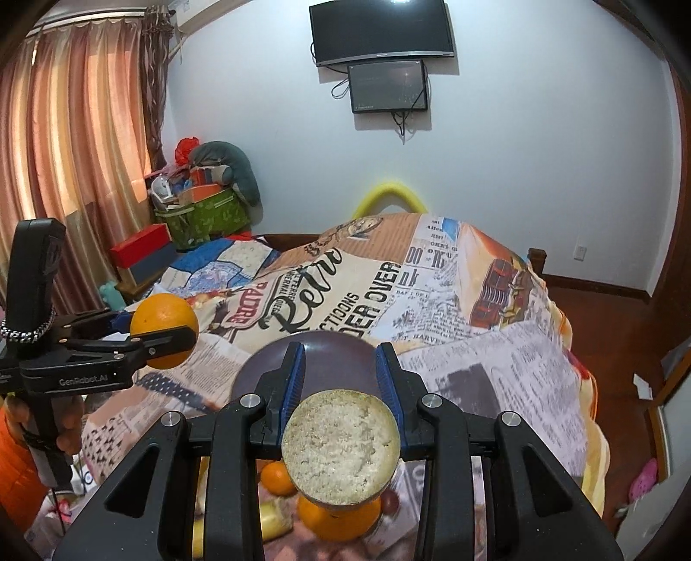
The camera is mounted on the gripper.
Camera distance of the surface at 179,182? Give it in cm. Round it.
I'd say 153 centimeters.
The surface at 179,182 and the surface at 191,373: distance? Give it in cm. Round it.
It's about 173 centimeters.
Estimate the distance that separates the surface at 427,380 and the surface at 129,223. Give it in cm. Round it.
Best guess: 193 centimeters.
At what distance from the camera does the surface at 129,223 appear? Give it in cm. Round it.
Its depth is about 137 centimeters.
